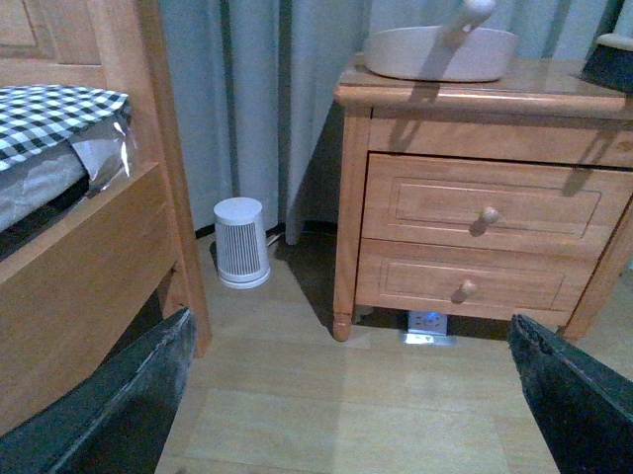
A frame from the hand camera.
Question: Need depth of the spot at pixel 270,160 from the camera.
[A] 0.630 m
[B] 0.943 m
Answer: B

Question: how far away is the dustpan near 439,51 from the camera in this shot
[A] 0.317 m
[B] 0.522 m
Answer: B

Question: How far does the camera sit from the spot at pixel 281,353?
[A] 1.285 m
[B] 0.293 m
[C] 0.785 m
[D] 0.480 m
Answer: C

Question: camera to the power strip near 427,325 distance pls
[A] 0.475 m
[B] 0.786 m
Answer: B

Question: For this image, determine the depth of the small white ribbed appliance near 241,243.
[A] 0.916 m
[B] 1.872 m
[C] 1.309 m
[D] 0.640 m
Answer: A

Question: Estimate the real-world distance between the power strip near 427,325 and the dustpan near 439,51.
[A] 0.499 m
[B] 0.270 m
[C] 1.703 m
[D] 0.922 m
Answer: A

